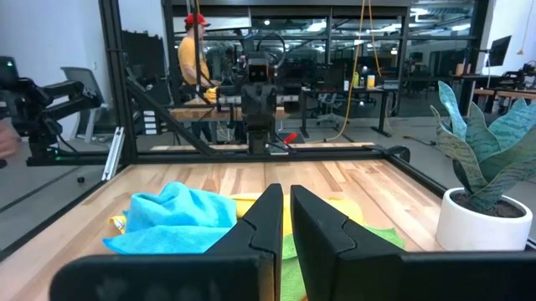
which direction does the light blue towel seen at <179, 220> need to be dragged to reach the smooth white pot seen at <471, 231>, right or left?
right
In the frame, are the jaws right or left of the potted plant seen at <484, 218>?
left
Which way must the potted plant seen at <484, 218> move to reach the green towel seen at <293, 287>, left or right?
left
